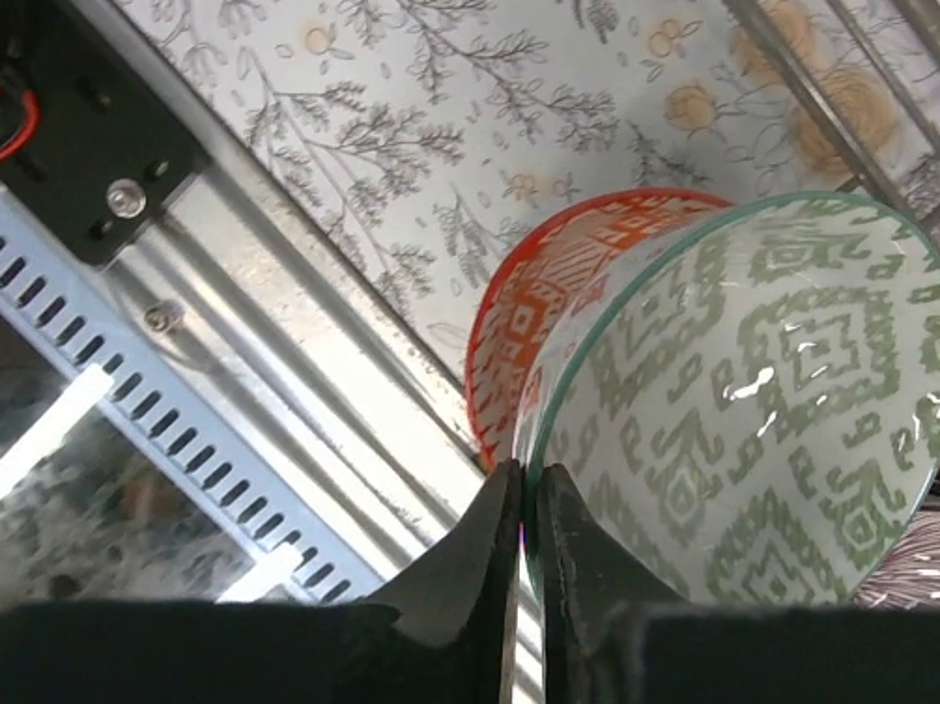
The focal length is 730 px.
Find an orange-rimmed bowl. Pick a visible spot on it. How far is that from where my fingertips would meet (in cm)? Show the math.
Where the fingertips would meet: pixel (530, 473), depth: about 14.9 cm
Orange-rimmed bowl: pixel (578, 241), depth: about 20.5 cm
Forward = object depth - fingertip depth = 20.5 - 14.9 = 5.6 cm
Right of the fingertips: about 1.3 cm
Down from the fingertips: about -5.8 cm
Straight-line distance = sqrt(forward^2 + right^2 + down^2) = sqrt(5.6^2 + 1.3^2 + (-5.8)^2) = 8.2 cm
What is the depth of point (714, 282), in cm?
17.8
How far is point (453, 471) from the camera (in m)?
0.324
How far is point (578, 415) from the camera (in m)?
0.171
